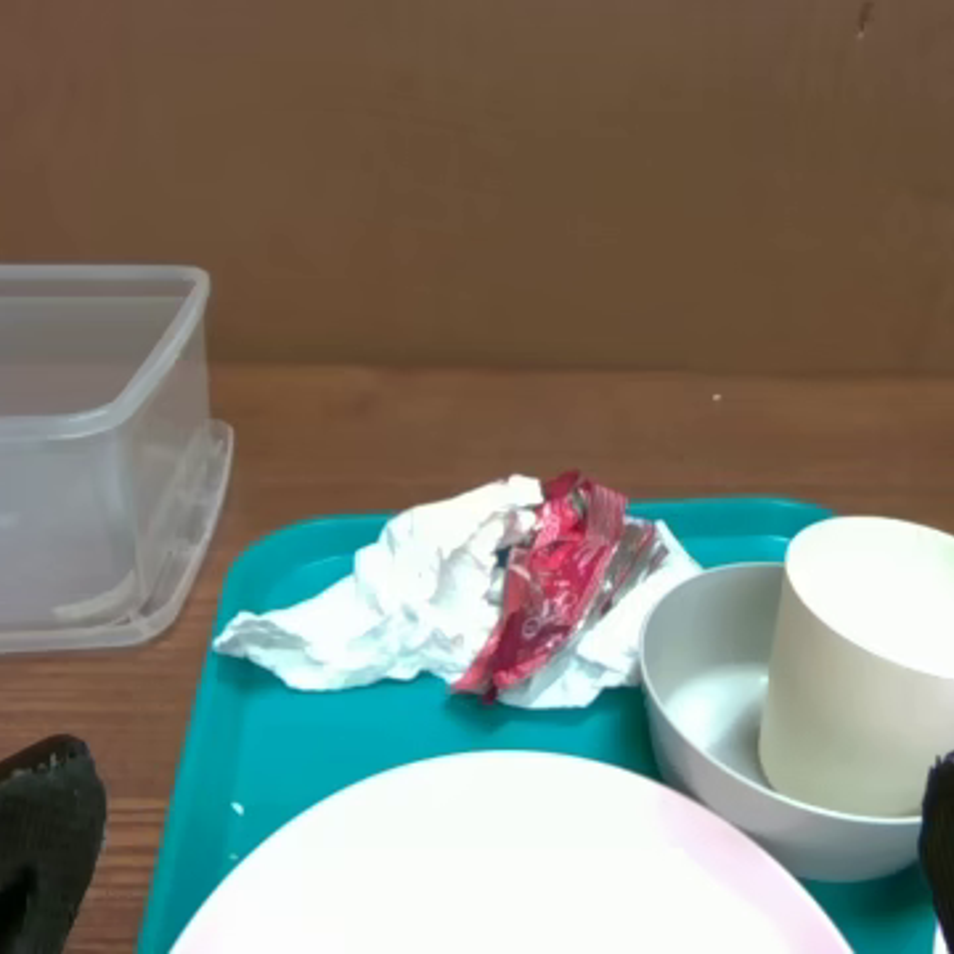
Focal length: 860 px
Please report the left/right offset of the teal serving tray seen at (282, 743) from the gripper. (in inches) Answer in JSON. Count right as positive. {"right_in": -3.3}
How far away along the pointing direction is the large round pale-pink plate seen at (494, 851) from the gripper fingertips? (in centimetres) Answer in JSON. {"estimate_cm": 11.8}
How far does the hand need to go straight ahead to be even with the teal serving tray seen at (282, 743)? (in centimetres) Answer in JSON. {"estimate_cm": 16.6}
